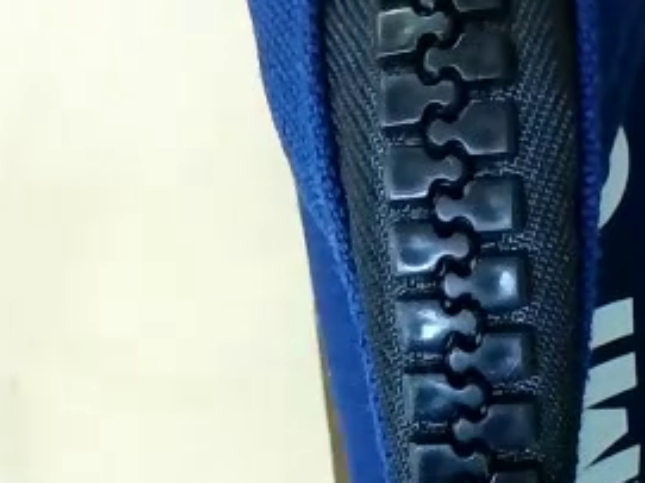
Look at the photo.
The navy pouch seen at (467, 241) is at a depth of 79 millimetres.
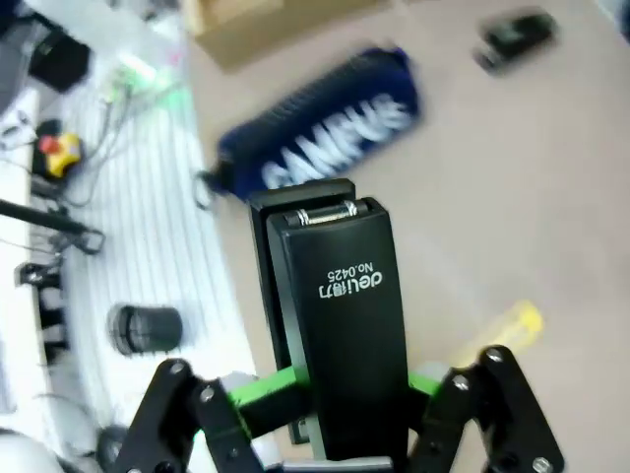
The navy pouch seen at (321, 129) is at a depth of 317 millimetres.
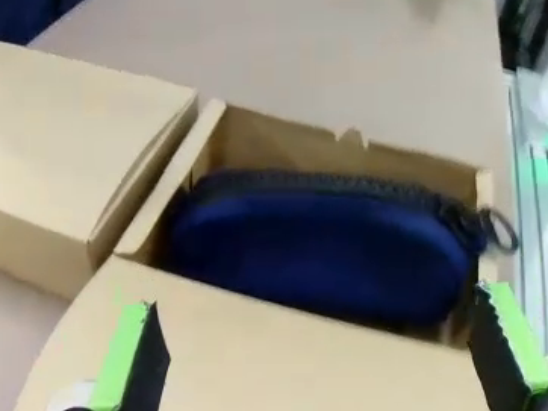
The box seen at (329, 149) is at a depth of 463 millimetres.
